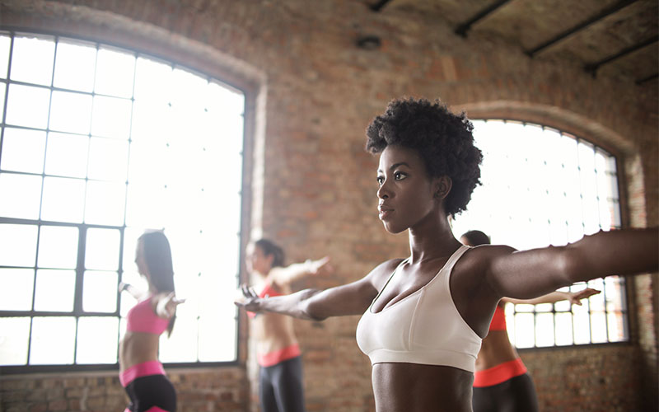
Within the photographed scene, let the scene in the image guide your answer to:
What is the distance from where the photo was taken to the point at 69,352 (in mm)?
3967

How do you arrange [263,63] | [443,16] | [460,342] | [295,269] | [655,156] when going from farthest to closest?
1. [655,156]
2. [443,16]
3. [263,63]
4. [295,269]
5. [460,342]

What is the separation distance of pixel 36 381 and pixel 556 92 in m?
6.38

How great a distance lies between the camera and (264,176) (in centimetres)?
462

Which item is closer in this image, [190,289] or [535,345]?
[190,289]

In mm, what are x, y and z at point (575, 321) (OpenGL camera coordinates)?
(3223, -1517, -6941)

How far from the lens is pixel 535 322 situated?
6539 millimetres

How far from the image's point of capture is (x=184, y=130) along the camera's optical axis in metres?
4.68

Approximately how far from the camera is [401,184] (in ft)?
5.03

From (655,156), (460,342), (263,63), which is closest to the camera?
(460,342)

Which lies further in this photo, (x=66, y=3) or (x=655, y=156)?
(x=655, y=156)

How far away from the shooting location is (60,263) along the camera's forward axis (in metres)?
4.05

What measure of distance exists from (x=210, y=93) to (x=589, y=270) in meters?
4.28

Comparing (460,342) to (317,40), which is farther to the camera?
(317,40)

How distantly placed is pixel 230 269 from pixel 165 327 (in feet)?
5.35

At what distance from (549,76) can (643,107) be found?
76.9 inches

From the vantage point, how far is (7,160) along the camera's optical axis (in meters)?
3.98

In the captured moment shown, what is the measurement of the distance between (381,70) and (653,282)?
5109 millimetres

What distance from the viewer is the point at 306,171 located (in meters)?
4.80

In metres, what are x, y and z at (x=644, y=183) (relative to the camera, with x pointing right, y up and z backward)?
(4.44, 0.32, -7.46)

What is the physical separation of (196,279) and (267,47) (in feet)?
7.14

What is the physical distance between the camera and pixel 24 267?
12.9 feet

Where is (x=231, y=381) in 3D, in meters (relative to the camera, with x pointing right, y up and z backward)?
(-0.82, -1.47, -4.43)
